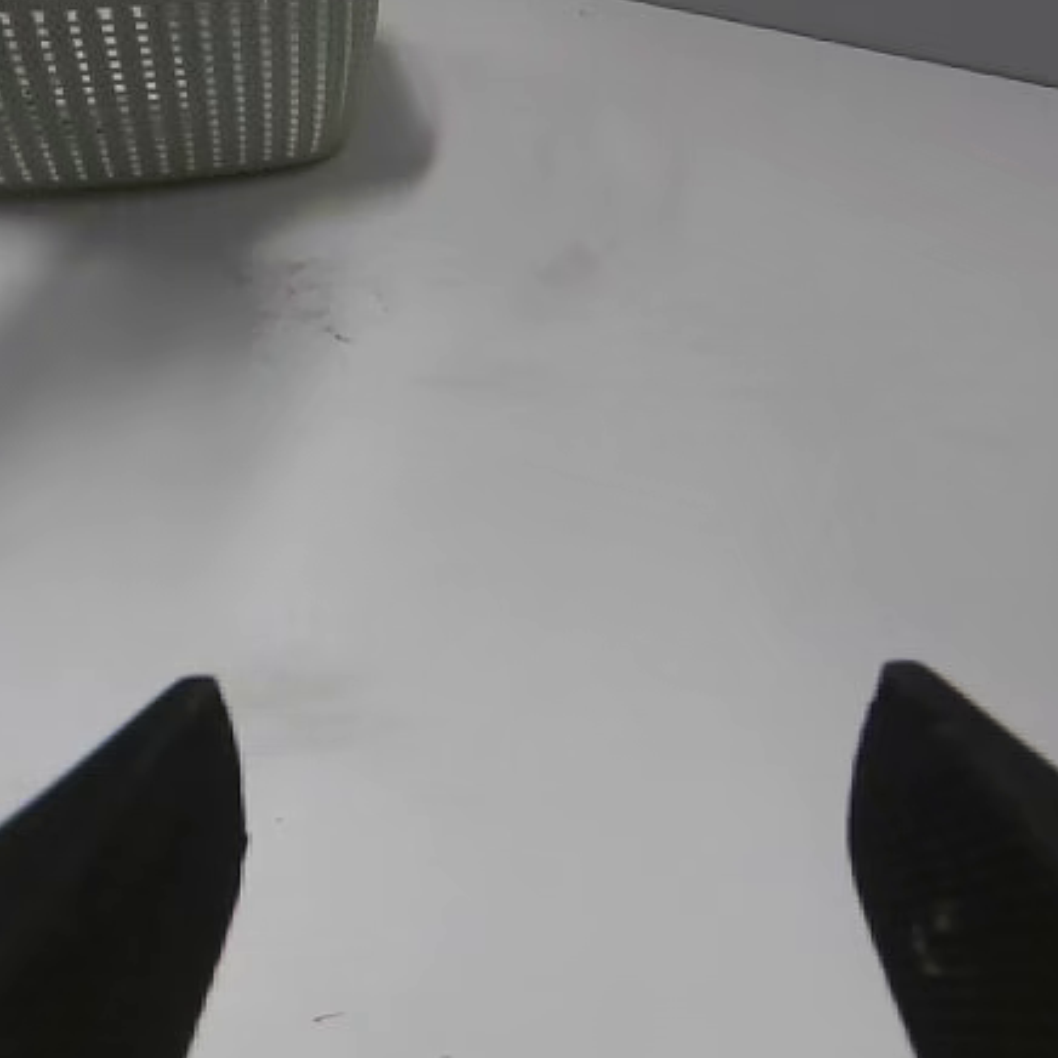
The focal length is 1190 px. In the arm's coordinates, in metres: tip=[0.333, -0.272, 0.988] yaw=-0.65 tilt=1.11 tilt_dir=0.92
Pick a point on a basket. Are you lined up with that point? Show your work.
Basket: at (59, 86)
Spot straight below the gripper: below the image
Error right in the image ≈ -0.175 m
Error up in the image ≈ 0.346 m
Image right, in the arm's axes = (cos(yaw), sin(yaw)) = (cos(-0.65), sin(-0.65)) = (0.796, -0.605)
Image up, in the arm's axes = (-sin(yaw), cos(yaw)) = (0.605, 0.796)
Move = error right × image right + error up × image up = -0.175 × (0.796, -0.605) + 0.346 × (0.605, 0.796) = (0.070, 0.381) m
Target = tip + move = (0.333, -0.272) + (0.070, 0.381) = (0.403, 0.109) m
Length of the move = √(0.070² + 0.381²) = 0.387 m
Lined up (within 0.02 m)? 0.387 ≥ 0.02, so no
